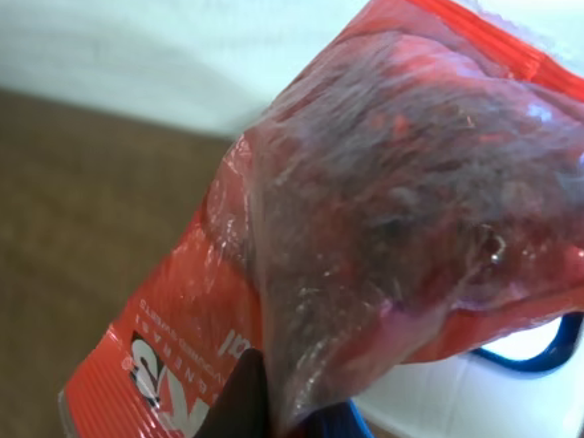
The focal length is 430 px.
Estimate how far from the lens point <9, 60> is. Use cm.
Close to 45.8 cm.
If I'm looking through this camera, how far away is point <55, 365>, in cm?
Point <55, 365> sits about 25.6 cm away.
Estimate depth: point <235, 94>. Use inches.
Approximately 12.3 in.
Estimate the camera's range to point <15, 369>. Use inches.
Depth: 10.3 in.
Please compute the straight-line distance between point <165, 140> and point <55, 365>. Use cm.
About 19.4 cm.
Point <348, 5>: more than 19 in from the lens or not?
No
